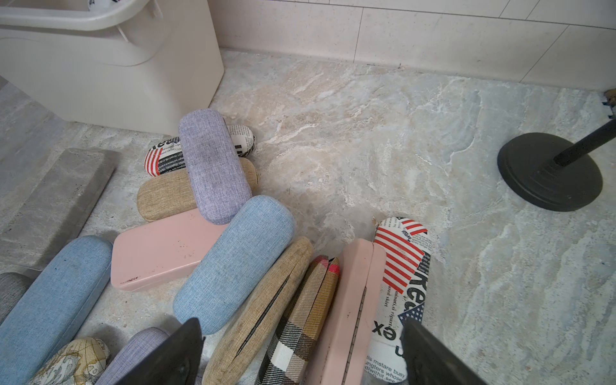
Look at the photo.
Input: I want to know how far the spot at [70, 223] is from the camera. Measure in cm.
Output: about 29.1 centimetres
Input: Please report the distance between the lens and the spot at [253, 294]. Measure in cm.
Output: about 21.5 centimetres
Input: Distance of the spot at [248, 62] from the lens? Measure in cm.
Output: about 44.6 centimetres
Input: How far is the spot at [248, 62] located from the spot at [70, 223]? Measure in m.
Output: about 0.392 metres
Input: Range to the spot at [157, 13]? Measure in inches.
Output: about 9.9 inches
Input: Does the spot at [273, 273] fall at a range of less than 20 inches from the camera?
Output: yes
